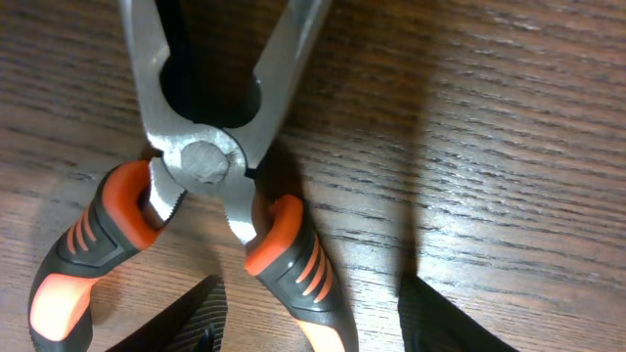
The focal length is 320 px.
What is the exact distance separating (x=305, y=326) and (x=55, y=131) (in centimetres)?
8.0

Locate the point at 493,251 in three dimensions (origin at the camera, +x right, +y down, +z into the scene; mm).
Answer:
(52, 22, 90)

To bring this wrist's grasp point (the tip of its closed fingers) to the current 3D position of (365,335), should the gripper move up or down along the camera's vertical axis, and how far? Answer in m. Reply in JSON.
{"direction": "down", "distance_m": 0.024}

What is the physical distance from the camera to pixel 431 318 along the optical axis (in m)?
0.070

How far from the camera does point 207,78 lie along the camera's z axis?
0.069 meters

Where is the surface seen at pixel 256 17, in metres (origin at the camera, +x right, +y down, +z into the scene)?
(-0.010, -0.031, 0.062)

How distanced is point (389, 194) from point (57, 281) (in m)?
0.090

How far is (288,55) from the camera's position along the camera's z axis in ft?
0.197

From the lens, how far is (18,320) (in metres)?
0.123

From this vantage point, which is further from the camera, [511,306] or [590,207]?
[511,306]

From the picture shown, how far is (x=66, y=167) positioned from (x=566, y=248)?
137 mm

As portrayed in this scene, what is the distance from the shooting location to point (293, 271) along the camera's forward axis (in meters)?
0.075

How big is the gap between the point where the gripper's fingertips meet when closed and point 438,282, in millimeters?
40

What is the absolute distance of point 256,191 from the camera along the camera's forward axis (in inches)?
2.82

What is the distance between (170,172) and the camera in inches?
2.76

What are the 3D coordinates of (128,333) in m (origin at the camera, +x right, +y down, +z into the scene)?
(-0.071, 0.062, 0.123)

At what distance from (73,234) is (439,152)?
0.092 m

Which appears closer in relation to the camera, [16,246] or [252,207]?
[252,207]

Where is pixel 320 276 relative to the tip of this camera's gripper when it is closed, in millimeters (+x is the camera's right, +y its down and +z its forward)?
(3, -9, -14)

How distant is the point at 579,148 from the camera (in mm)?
71

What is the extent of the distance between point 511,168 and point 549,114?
0.55 inches

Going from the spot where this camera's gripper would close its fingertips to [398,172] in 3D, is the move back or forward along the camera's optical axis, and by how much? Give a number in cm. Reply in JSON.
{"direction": "back", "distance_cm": 1.7}

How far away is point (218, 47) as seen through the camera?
0.065m

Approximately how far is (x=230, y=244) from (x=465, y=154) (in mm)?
68

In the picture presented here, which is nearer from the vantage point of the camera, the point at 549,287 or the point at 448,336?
the point at 448,336
